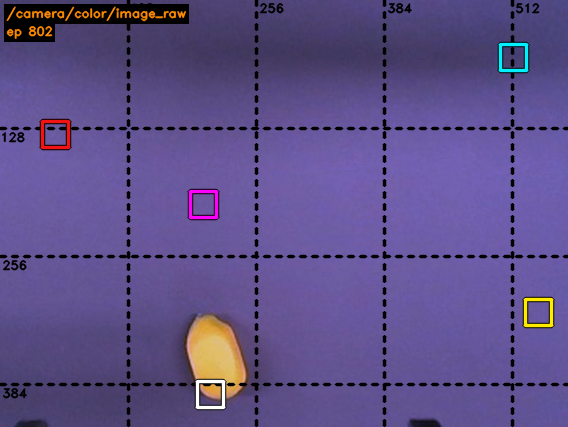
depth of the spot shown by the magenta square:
59.3 centimetres
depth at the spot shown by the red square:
58.2 centimetres
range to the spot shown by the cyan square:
59.5 centimetres
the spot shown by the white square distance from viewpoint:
57.1 centimetres
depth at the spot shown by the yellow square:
61.8 centimetres
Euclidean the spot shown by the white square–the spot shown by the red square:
28.2 centimetres
